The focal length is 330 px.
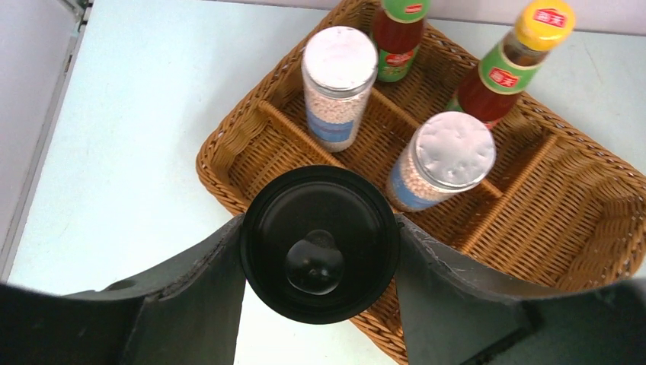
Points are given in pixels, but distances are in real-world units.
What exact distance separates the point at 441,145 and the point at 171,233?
317 millimetres

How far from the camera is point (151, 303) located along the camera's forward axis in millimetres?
61

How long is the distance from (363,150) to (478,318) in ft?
1.096

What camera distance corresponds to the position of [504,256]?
36.4 centimetres

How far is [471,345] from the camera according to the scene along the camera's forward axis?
0.069 meters

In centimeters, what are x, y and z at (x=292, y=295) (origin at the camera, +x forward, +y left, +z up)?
(12.5, 1.2, -4.3)

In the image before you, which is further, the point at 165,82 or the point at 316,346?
the point at 165,82

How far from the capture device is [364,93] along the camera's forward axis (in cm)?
26.8

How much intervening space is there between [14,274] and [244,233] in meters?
0.428

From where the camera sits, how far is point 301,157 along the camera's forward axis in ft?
1.289

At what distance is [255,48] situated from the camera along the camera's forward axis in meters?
0.434

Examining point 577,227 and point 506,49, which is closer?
point 506,49

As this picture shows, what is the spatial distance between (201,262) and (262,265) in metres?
0.038

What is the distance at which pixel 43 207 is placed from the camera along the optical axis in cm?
39.7

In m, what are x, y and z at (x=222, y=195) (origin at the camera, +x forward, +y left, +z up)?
(0.329, 0.103, -0.012)

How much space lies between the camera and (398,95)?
1.334ft

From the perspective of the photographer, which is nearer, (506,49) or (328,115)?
(506,49)
